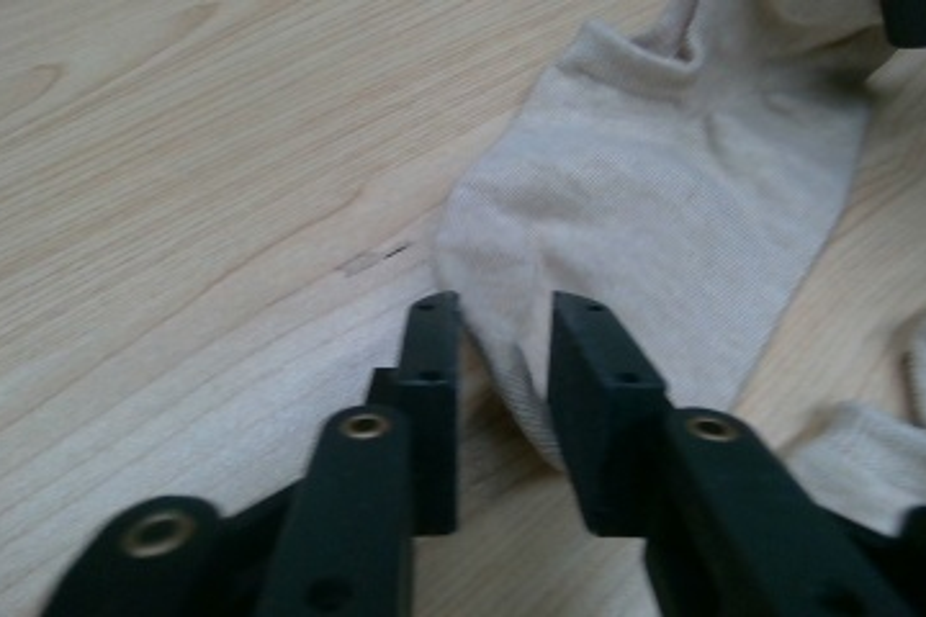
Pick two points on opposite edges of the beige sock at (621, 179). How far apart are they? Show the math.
True size ~ 8.2 cm
Endpoints: (517, 120), (799, 281)
Apparent size = sqrt((799 - 517)**2 + (281 - 120)**2) = 325 px
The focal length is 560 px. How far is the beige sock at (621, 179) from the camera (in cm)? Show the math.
Depth = focal length * true size / apparent size = 560 * 8.2 / 325 = 14.1 cm
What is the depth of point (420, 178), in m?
0.15
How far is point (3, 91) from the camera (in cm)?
16.1
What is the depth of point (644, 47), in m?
0.17
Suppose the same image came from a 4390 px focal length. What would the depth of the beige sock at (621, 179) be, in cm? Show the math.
Depth = focal length * true size / apparent size = 4390 * 8.2 / 325 = 110.8 cm
